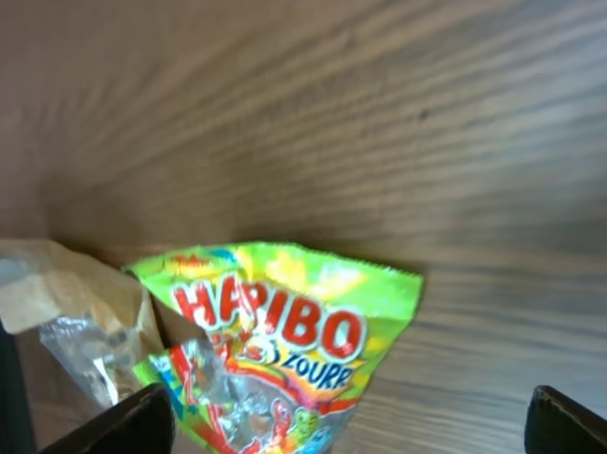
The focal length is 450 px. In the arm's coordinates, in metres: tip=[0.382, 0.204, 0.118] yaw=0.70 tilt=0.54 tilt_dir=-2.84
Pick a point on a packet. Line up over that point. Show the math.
Packet: pixel (303, 311)
Where the gripper would land: (484, 269)
Gap right in the image ≈ -0.079 m
Gap up in the image ≈ -0.026 m
Image right, in the arm's axes = (cos(yaw), sin(yaw)) = (cos(0.70), sin(0.70)) = (0.765, 0.644)
Image up, in the arm's axes = (-sin(yaw), cos(yaw)) = (-0.644, 0.765)
Move = gap right × image right + gap up × image up = -0.079 × (0.765, 0.644) + (-0.026) × (-0.644, 0.765) = (-0.044, -0.071) m
New position = tip + move = (0.382, 0.204) + (-0.044, -0.071) = (0.338, 0.133) m
Length of the move = √((-0.044)² + (-0.071)²) = 0.084 m
Lined up before the move (within 0.02 m)? 0.084 ≥ 0.02, so no
